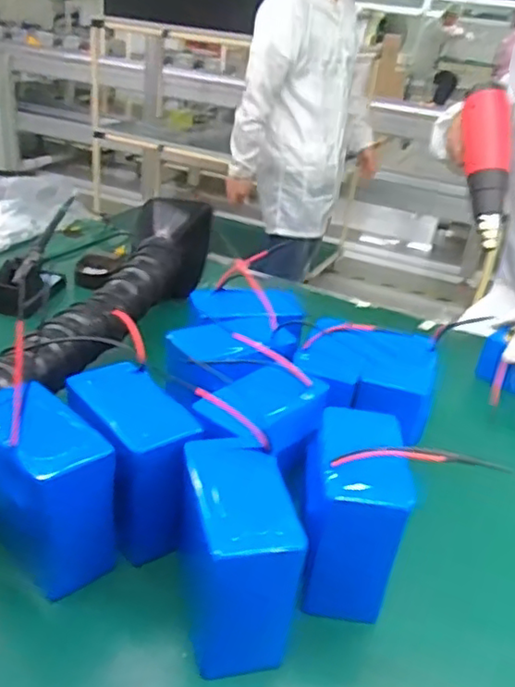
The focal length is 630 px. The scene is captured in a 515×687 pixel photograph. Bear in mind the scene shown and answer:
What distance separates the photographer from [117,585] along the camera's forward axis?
58.2 cm

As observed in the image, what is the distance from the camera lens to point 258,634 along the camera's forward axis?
1.624ft

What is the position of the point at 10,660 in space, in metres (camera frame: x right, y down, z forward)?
(-0.213, 0.273, 0.518)

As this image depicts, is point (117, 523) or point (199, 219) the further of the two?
point (199, 219)

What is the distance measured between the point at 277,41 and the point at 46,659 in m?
1.711

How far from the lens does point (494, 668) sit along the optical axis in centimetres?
54.4

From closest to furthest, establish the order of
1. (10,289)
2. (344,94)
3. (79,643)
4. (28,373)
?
(79,643)
(28,373)
(10,289)
(344,94)

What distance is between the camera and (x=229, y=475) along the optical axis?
0.513m

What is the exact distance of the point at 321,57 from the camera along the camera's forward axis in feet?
6.119

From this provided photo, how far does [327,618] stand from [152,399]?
0.857ft

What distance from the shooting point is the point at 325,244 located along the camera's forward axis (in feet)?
9.515

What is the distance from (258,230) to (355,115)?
505 mm

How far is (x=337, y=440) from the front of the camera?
0.578 metres

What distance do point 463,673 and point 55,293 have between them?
852 mm

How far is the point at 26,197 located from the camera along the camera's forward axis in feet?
4.014

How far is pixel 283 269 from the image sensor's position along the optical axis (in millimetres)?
2066

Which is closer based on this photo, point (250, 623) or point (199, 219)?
point (250, 623)

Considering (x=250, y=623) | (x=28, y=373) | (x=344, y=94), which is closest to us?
(x=250, y=623)

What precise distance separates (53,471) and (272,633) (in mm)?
221

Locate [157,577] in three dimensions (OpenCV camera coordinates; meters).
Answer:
(-0.098, 0.228, 0.596)

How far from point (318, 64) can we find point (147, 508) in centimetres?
162.4

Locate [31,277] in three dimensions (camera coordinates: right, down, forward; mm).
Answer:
(-368, -106, 1029)

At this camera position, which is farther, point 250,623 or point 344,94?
point 344,94
